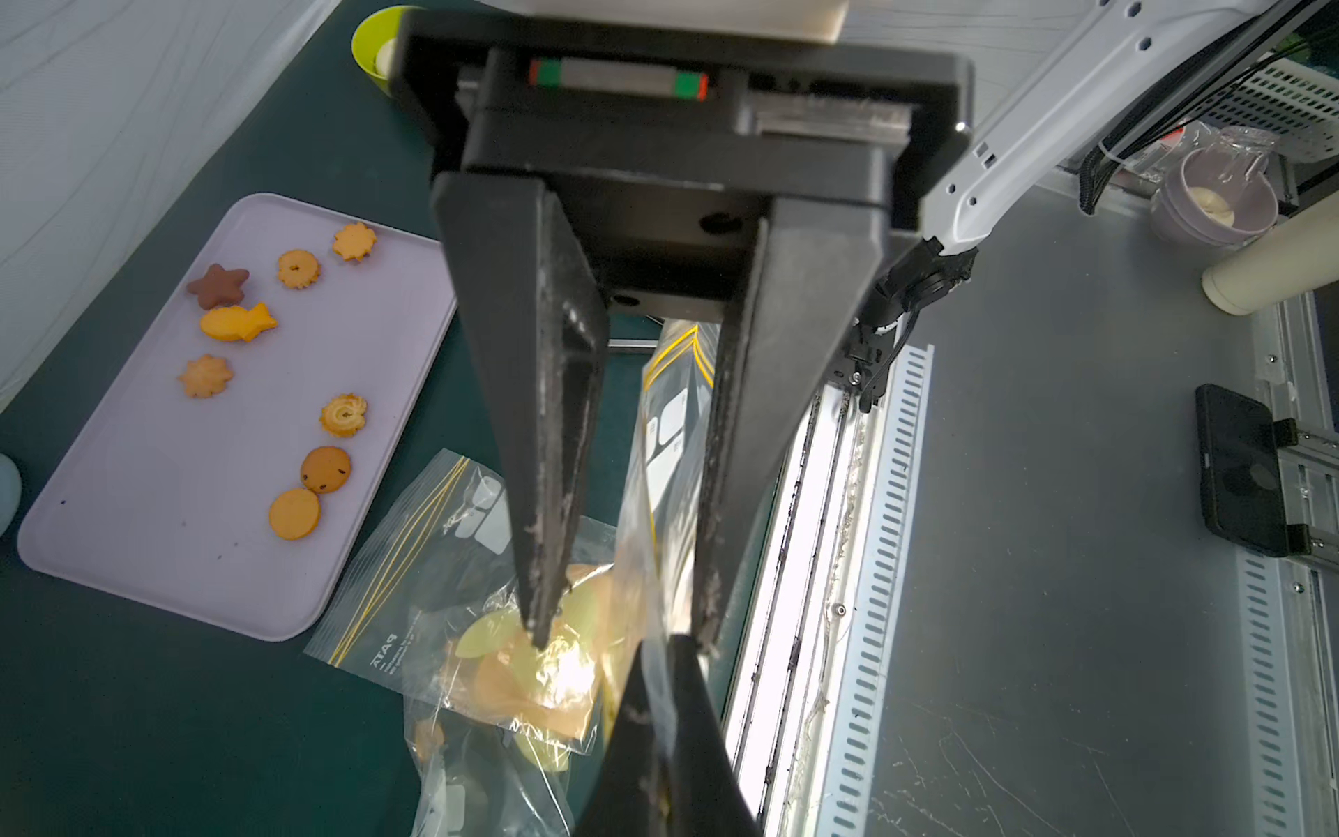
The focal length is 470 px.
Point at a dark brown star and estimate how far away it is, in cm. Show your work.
Pixel: (217, 284)
Endpoints: (188, 282), (243, 293)
Size in pixels = √((243 - 188)² + (293 - 282)²) = 56 px
True size ≈ 5.6 cm
Depth = focal length × true size / size in pixels = 470 × 5.6 / 56 = 47.0 cm
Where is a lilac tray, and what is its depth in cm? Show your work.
Pixel: (144, 472)
Endpoints: (128, 358), (385, 471)
Size in pixels = √((385 - 128)² + (471 - 358)²) = 281 px
True size ≈ 27.7 cm
Depth = focal length × true size / size in pixels = 470 × 27.7 / 281 = 46.3 cm
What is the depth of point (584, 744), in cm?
38.6
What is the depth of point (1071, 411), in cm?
51.2
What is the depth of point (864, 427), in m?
0.49
